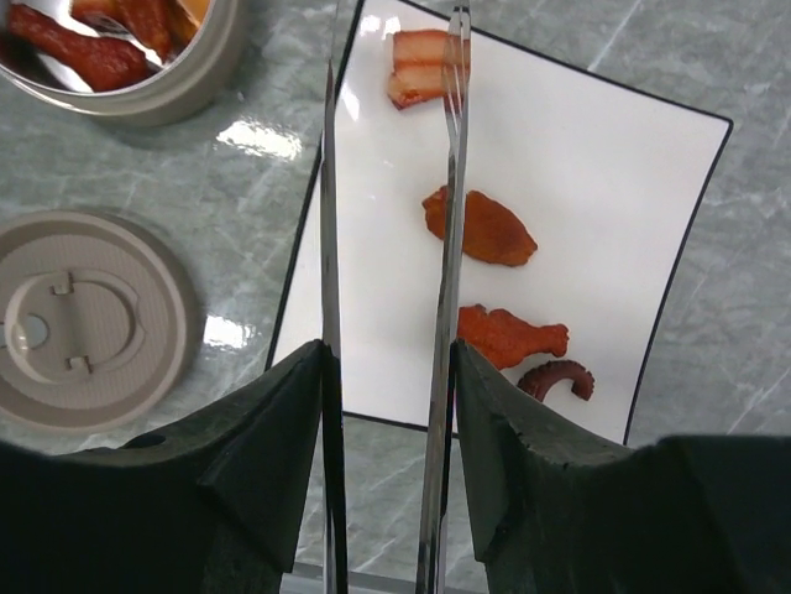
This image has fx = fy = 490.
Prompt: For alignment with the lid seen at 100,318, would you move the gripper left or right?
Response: left

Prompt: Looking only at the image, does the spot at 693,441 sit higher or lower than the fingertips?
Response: lower

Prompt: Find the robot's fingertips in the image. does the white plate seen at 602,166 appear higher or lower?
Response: higher

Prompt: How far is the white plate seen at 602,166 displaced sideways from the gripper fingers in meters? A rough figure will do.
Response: 0.12 right

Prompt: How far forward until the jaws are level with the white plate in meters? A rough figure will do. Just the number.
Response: 0.15

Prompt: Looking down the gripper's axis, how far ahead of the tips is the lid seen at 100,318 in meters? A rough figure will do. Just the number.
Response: 0.06

